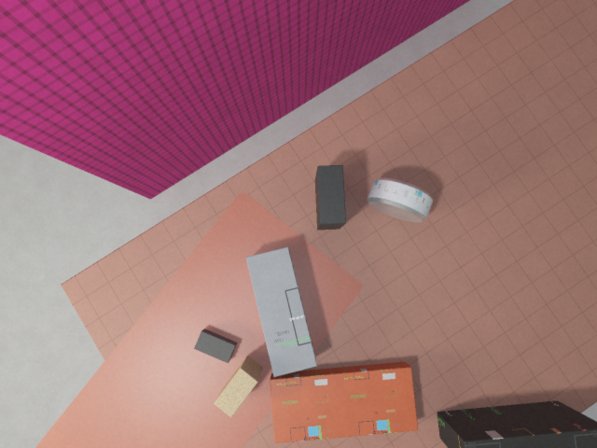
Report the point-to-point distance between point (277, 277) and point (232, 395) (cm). 15.7 centimetres
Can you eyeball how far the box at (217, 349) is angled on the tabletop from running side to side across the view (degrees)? 22°
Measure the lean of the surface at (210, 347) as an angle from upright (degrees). 90°
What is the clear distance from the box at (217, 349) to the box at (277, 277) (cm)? 4.6 centimetres
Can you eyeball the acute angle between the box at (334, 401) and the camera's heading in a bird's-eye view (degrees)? 86°
